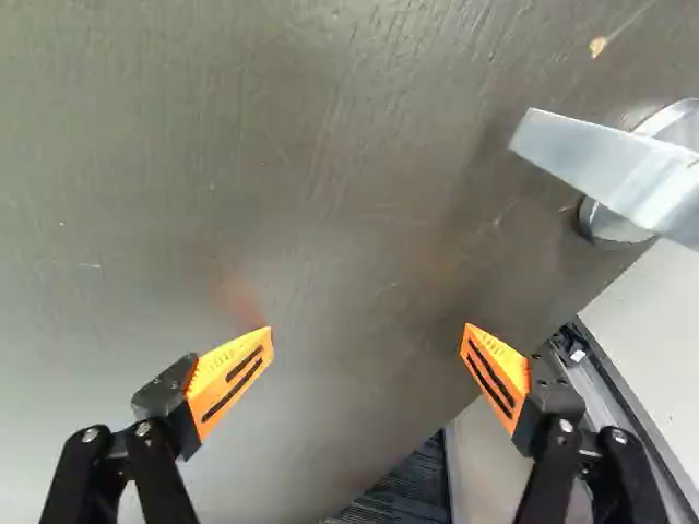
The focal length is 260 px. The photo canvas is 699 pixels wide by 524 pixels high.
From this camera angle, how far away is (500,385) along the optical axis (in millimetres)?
135

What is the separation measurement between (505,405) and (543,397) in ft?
0.076

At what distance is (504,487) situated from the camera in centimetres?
74.3

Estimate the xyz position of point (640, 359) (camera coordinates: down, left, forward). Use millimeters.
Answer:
(158, -504, 452)

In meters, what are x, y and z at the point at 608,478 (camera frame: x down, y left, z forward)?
(0.078, -0.093, 0.093)

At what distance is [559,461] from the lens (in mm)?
90

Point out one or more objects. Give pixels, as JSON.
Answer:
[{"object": "metal handle", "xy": [612, 168]}]

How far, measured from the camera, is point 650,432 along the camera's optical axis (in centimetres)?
39.2

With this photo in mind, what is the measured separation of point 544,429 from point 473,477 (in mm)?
991

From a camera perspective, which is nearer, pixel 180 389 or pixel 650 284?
pixel 180 389

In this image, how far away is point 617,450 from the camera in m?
0.093

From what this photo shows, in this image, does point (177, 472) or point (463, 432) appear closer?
point (177, 472)

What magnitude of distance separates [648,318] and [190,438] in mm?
697

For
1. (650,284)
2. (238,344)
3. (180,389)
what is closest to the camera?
(180,389)

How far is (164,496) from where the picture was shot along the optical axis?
77 mm

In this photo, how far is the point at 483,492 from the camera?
2.567 ft

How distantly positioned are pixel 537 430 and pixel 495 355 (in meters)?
0.040

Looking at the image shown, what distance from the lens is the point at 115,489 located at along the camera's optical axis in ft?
0.299
